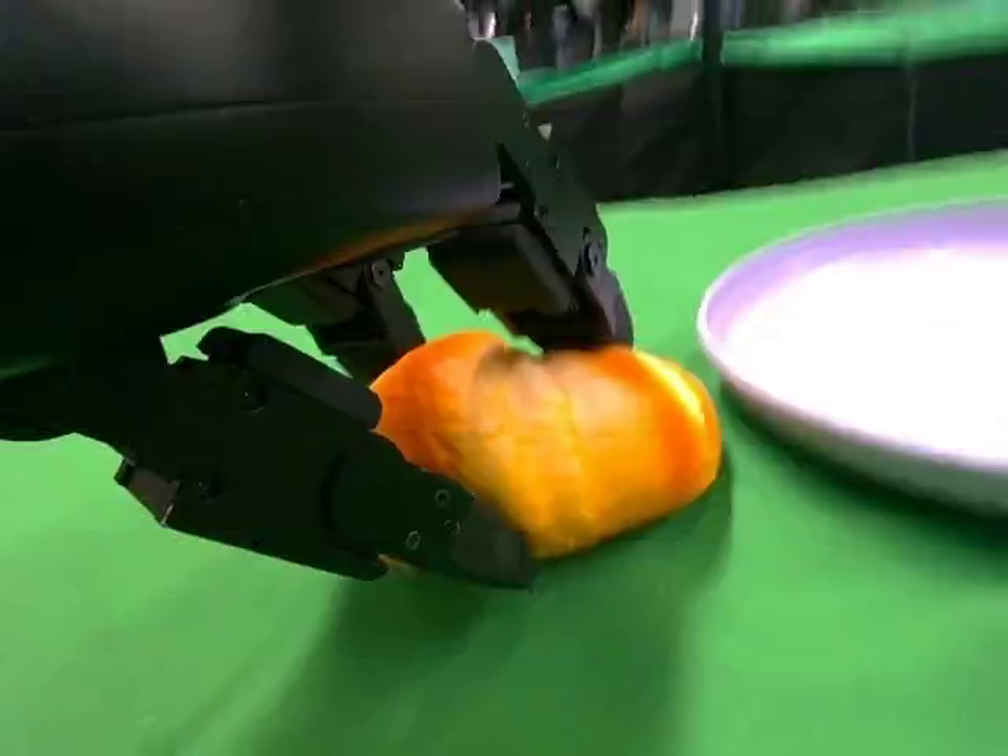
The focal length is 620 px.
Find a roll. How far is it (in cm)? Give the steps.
Position in the image: (552, 443)
Endpoints: (532, 554), (553, 354)
Span in the image = √((553 - 532)² + (554 - 354)²) = 201 px
Real span ≈ 4.5 cm
Depth = focal length × real span / span in the image = 620 × 4.5 / 201 = 13.9 cm
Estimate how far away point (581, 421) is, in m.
0.135
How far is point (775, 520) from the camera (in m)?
0.151
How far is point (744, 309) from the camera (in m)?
0.240
